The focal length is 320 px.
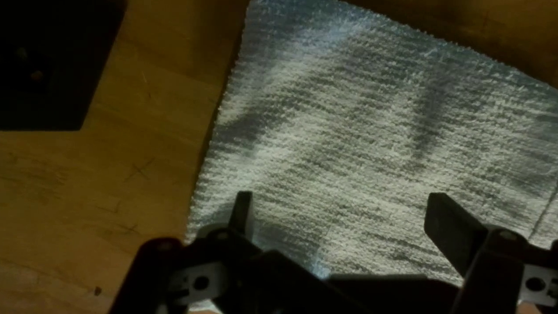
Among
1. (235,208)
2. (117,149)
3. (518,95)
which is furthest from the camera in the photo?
(117,149)

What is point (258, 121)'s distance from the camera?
0.182 m

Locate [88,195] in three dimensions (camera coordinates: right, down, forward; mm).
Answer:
(-122, 25, 208)

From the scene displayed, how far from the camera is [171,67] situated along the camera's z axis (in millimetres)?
199

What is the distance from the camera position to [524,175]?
16.8 centimetres

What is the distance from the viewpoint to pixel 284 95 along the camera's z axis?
0.182 metres

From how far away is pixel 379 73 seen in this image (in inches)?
6.97

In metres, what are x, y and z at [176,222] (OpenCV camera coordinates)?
(-0.065, 0.042, 0.206)

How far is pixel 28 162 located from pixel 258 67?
0.530ft

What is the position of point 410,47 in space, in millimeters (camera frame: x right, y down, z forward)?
(72, -60, 177)

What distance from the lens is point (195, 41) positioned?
19.7 centimetres

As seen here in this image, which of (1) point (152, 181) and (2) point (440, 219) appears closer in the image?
(2) point (440, 219)

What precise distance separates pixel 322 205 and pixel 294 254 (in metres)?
0.034

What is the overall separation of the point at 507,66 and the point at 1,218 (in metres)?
0.321

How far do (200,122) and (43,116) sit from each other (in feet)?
0.264

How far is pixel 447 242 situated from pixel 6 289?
270 millimetres

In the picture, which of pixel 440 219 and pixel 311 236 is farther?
pixel 311 236

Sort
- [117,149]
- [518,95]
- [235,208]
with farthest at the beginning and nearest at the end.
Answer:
[117,149], [518,95], [235,208]

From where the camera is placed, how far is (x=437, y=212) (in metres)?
0.149

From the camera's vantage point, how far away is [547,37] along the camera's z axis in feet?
0.616

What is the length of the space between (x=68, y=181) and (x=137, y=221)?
2.01 inches

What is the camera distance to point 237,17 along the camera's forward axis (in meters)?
0.195

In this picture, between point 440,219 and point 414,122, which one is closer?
point 440,219
